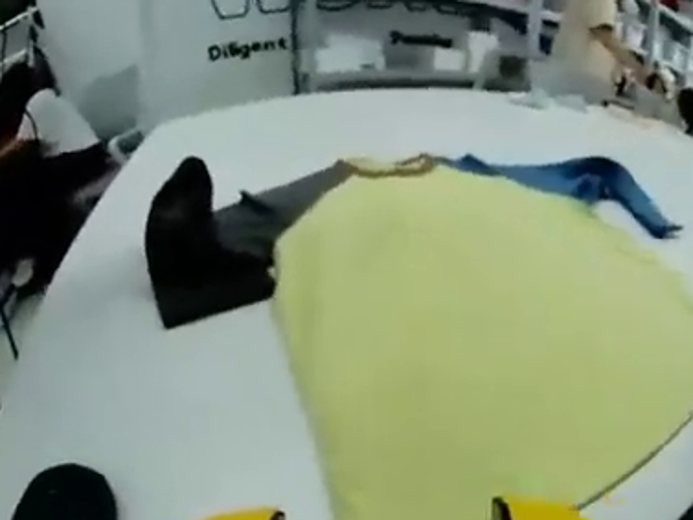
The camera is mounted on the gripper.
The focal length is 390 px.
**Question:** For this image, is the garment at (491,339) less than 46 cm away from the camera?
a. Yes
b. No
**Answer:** a.

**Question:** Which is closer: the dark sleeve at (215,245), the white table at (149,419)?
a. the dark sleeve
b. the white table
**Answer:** b.

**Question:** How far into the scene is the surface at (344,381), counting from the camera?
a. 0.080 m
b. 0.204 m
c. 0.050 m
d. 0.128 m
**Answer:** b.

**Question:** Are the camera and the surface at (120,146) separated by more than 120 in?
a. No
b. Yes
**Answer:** a.

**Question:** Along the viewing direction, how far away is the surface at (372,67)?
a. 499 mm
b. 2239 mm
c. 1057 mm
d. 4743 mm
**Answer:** b.

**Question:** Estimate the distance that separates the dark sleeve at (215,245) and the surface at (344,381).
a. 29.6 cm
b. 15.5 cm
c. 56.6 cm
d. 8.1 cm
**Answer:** b.

